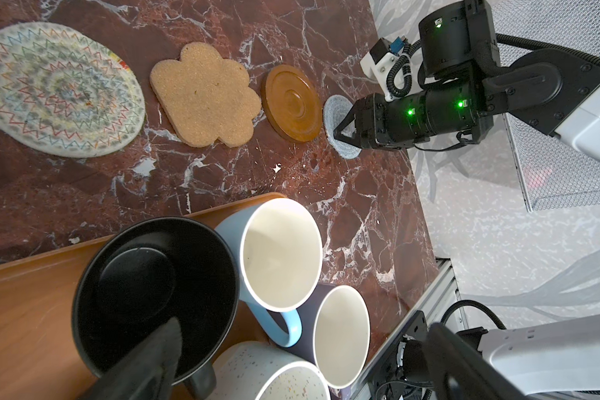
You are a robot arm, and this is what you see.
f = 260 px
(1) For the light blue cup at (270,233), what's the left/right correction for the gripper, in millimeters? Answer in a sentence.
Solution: Seen from the wrist camera, the light blue cup at (270,233) is offset from the fingertips by 28 millimeters left.
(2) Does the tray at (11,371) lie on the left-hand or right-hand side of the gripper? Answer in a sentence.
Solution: Relative to my fingers, the tray at (11,371) is on my left.
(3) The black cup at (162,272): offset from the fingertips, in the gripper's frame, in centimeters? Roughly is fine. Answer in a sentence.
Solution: The hand-frame displacement from the fingertips to the black cup at (162,272) is 12 centimeters left, 8 centimeters down and 12 centimeters forward.
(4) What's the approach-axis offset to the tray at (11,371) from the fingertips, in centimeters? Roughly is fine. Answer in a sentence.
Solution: In the pointing direction, the distance still to close between the jaws and the tray at (11,371) is 4 centimeters.
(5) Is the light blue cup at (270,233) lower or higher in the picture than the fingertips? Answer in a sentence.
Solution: In the picture, the light blue cup at (270,233) appears higher than the fingertips.
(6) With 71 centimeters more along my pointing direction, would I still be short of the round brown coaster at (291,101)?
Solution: no
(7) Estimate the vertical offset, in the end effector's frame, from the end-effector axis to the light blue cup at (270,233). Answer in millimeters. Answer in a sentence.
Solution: The TCP, moving up or down in gripper coordinates to center on the light blue cup at (270,233), needs to go 64 millimeters down.
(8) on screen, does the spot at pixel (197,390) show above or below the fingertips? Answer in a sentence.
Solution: The spot at pixel (197,390) appears below the fingertips in the image.
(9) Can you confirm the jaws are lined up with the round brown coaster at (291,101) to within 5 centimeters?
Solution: yes
